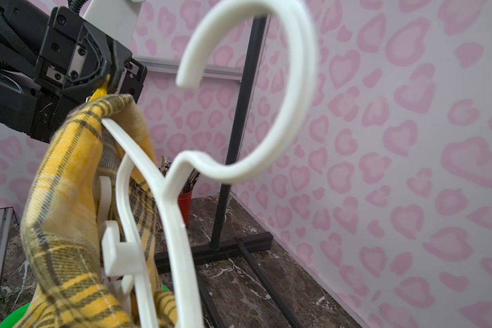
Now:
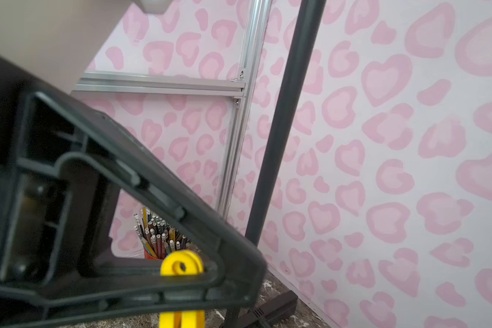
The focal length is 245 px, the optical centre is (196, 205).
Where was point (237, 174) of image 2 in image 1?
[242, 146]
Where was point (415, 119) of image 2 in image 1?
[360, 98]
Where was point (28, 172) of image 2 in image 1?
moved
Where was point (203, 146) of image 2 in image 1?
[214, 120]
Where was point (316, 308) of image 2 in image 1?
[289, 250]
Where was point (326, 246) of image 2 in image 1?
[300, 200]
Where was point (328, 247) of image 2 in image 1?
[301, 201]
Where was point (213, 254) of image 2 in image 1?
moved
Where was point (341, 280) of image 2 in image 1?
[309, 227]
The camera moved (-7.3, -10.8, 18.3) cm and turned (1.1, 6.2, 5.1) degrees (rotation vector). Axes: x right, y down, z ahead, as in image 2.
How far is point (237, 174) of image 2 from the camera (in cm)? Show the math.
Same point in image 1: (242, 146)
Lens distortion: small
Corrected for the turn = (242, 146) rotated by (-1.1, -6.2, -5.1) degrees = (210, 149)
Shift in x = 210 - 237 = -27 px
Pixels from centre = 210 - 196 = 14 px
Depth = (focal length × move right - pixels from centre × move ahead) / shift = (245 × (-7.3) - 14 × 18.3) / (-27) = (-1788.5 - 256.2) / (-27) = -2044.7 / (-27) = 75.7 cm
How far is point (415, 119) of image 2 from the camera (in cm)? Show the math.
Same point in image 1: (360, 98)
Lens distortion: small, but non-square pixels can throw off triangulation
Estimated depth ≈ 39.5 cm
